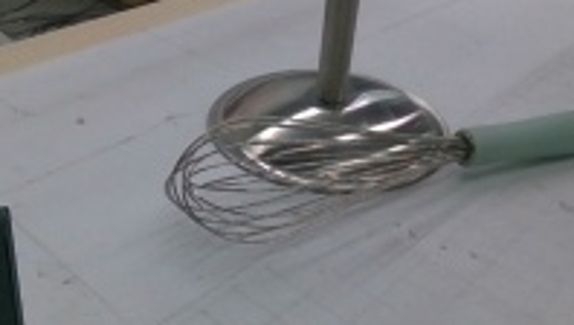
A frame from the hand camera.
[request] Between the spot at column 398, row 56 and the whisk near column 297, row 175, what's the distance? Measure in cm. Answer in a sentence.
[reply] A straight line from the spot at column 398, row 56 to the whisk near column 297, row 175 would be 19.8 centimetres long.
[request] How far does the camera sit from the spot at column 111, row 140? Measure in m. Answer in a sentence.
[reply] The distance from the camera to the spot at column 111, row 140 is 0.371 metres.
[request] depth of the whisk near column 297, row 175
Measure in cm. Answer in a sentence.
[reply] The whisk near column 297, row 175 has a depth from the camera of 34.3 centimetres.
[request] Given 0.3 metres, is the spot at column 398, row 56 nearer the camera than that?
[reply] No.
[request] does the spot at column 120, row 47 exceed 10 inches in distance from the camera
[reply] Yes.
